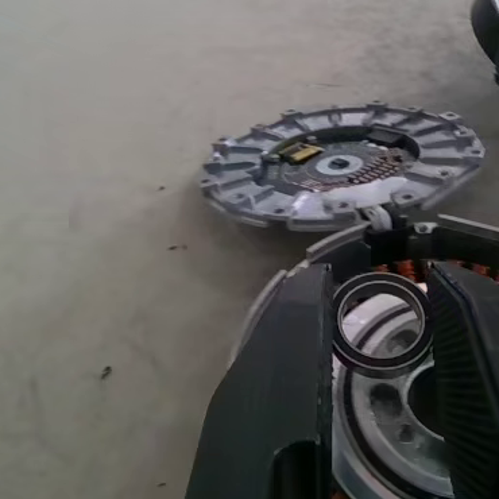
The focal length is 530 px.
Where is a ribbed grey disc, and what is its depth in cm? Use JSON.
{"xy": [305, 171], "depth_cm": 16.9}
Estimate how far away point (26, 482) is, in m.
0.111
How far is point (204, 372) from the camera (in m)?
0.129
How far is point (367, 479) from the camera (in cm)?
10.0
